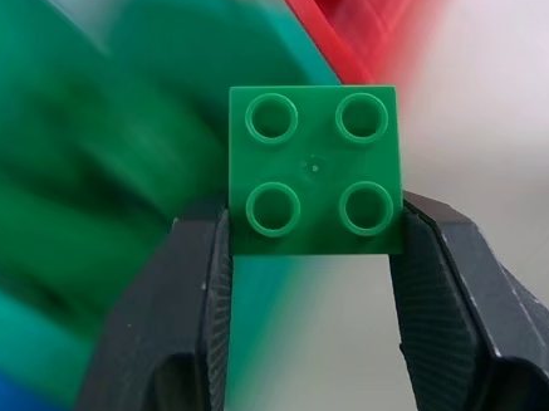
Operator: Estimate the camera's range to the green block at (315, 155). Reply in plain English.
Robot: The distance from the camera to the green block at (315, 155) is 88 mm.
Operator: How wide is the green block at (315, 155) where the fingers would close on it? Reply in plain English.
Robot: The width across the green block at (315, 155) works out to 30 mm.
